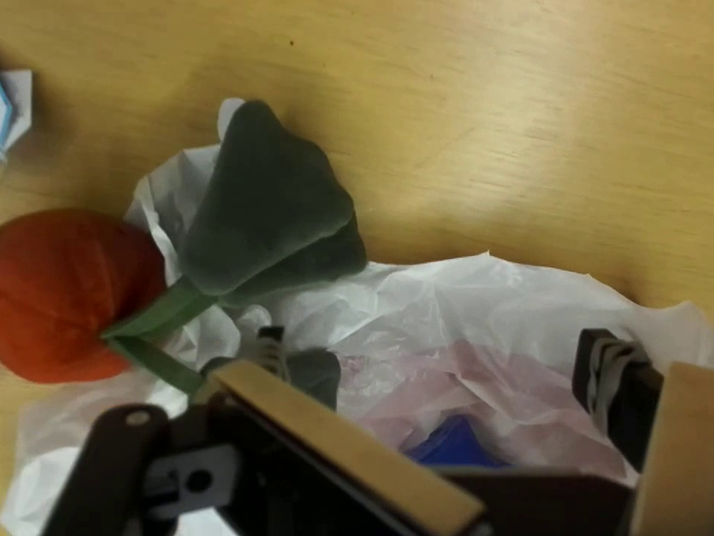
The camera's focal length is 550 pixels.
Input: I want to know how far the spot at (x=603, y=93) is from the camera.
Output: 265 millimeters
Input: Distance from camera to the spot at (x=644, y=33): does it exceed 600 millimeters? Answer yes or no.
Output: no
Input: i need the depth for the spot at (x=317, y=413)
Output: 100 millimeters
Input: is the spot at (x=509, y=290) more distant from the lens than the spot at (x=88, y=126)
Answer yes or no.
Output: yes
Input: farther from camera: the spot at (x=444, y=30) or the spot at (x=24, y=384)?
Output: the spot at (x=24, y=384)
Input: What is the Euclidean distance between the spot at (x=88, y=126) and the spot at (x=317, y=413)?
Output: 200 millimeters
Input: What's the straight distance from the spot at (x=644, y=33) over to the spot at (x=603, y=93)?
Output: 29 millimeters
